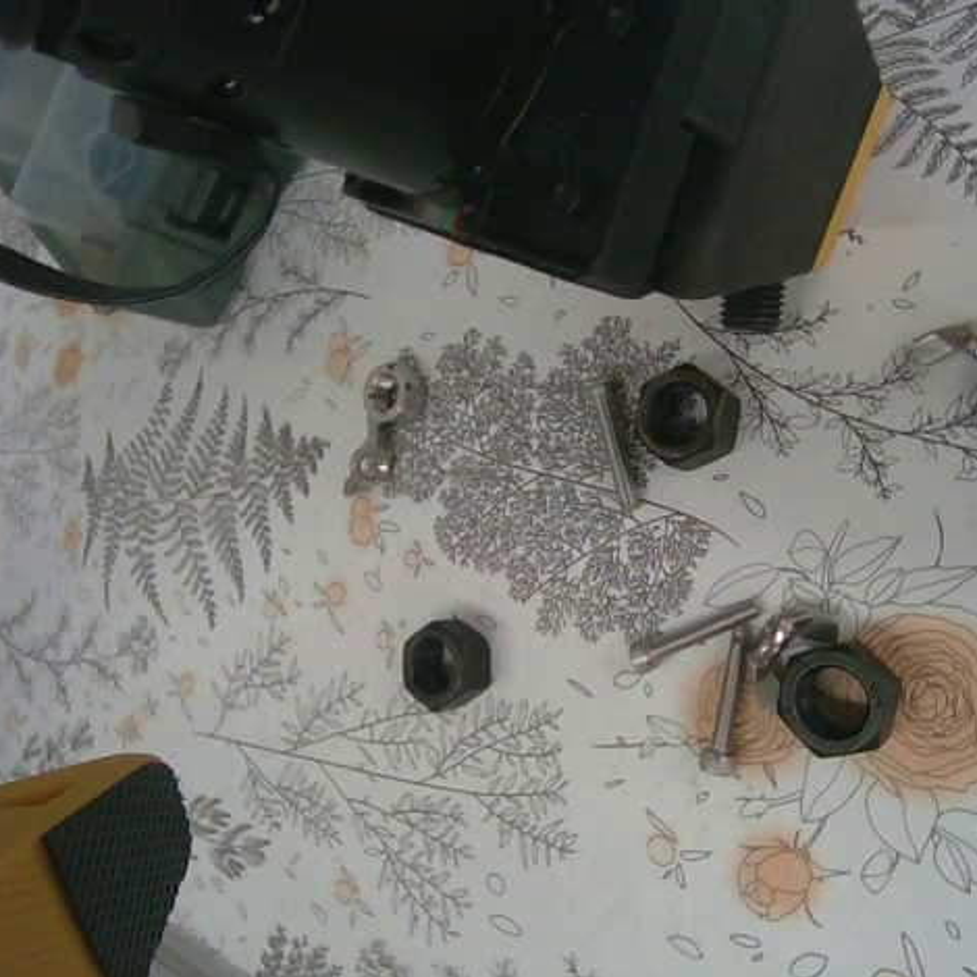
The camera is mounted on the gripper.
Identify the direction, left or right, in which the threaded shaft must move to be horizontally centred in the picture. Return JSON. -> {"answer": "left"}
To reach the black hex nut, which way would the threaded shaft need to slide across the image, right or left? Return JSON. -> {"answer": "left"}
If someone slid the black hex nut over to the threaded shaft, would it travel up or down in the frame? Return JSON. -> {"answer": "up"}
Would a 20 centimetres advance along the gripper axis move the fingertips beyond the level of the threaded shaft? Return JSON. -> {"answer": true}
